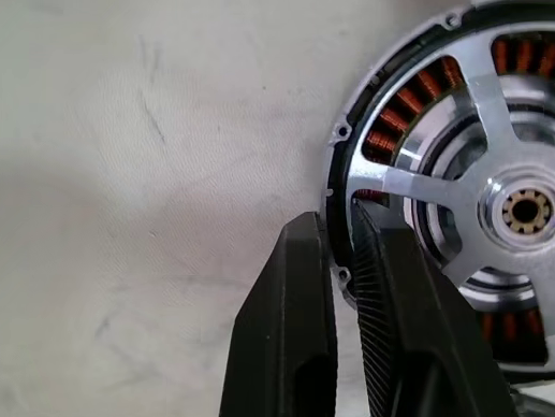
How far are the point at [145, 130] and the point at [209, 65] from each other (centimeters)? ~3.0 centimeters
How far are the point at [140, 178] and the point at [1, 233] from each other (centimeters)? ~5.4 centimeters
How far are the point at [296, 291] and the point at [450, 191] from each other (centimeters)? ~5.0 centimeters
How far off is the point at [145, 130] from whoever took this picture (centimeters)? Roughly 13.7 centimeters.
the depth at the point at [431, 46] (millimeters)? It's 94 millimeters away.
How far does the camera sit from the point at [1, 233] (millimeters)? That's 149 millimeters.
